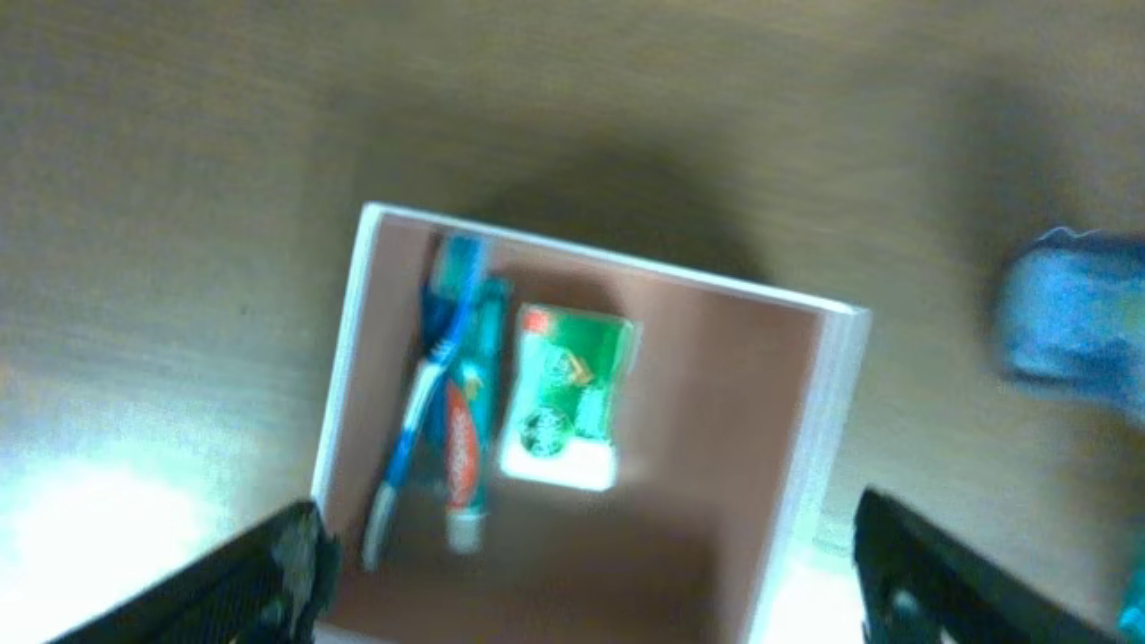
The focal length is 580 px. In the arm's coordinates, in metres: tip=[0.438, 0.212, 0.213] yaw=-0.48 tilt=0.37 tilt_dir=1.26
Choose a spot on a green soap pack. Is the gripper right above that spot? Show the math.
Green soap pack: at (575, 342)
Where the gripper would land: (593, 368)
Error right in the image ≈ -0.009 m
Error up in the image ≈ 0.012 m
Image right, in the arm's axes = (cos(yaw), sin(yaw)) = (cos(-0.48), sin(-0.48)) = (0.887, -0.462)
Image up, in the arm's axes = (-sin(yaw), cos(yaw)) = (0.462, 0.887)
Move = error right × image right + error up × image up = -0.009 × (0.887, -0.462) + 0.012 × (0.462, 0.887) = (-0.002, 0.015) m
Target = tip + move = (0.438, 0.212) + (-0.002, 0.015) = (0.436, 0.227) m
Distance to move = √((-0.002)² + 0.015²) = 0.015 m
Lined up (within 0.02 m)? 0.015 < 0.02, so yes
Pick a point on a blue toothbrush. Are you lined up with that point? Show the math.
Blue toothbrush: at (462, 249)
Where the gripper would land: (593, 368)
Error right in the image ≈ -0.068 m
Error up in the image ≈ 0.058 m
Image right, in the arm's axes = (cos(yaw), sin(yaw)) = (cos(-0.48), sin(-0.48)) = (0.887, -0.462)
Image up, in the arm's axes = (-sin(yaw), cos(yaw)) = (0.462, 0.887)
Move = error right × image right + error up × image up = -0.068 × (0.887, -0.462) + 0.058 × (0.462, 0.887) = (-0.034, 0.083) m
Target = tip + move = (0.438, 0.212) + (-0.034, 0.083) = (0.404, 0.295) m
Distance to move = √((-0.034)² + 0.083²) = 0.090 m
Lined up (within 0.02 m)? 0.090 ≥ 0.02, so no
